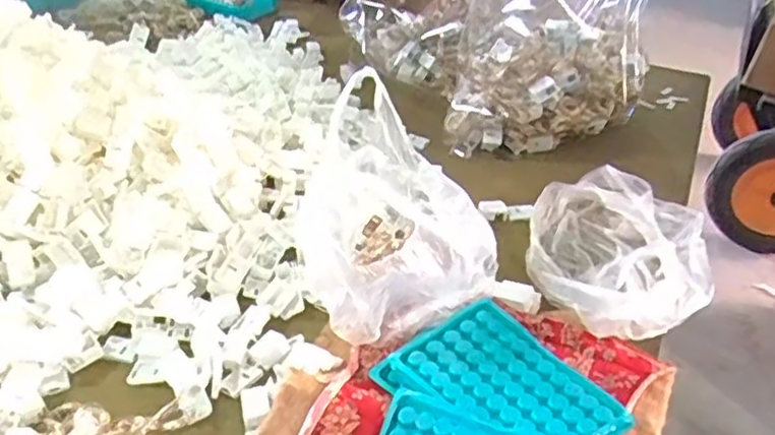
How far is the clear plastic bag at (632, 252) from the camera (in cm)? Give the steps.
Edge pixels: (526, 254), (707, 256)
Real size ≈ 14.9 cm
Size in pixels = √((707 − 526)² + (256 − 254)²) = 181 px
Focal length ≈ 680 px
Distance from the camera = focal length × real size / size in pixels = 680 × 14.9 / 181 = 56.0 cm
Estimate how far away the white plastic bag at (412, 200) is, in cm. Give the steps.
Edge pixels: (342, 89), (490, 295)
Real size ≈ 18.5 cm
Size in pixels = √((490 − 342)² + (295 − 89)²) = 254 px
Distance from the camera = focal length × real size / size in pixels = 680 × 18.5 / 254 = 49.5 cm
